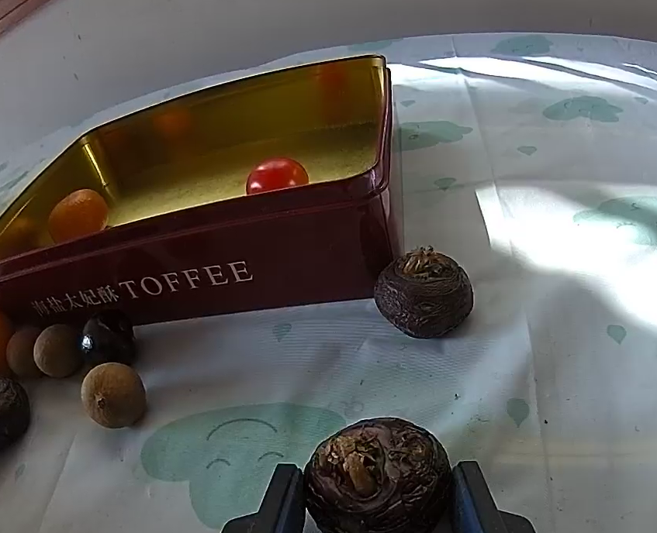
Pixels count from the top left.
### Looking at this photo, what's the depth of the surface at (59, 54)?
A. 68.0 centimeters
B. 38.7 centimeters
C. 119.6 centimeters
A

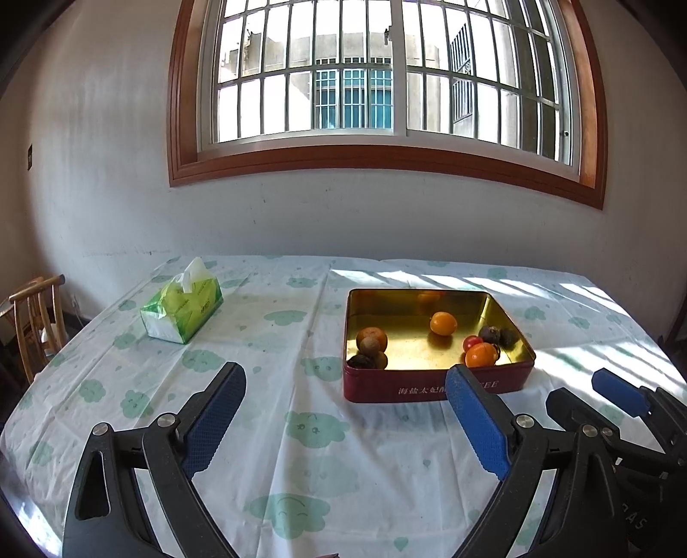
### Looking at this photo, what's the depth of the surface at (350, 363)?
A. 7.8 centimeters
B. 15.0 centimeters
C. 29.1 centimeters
C

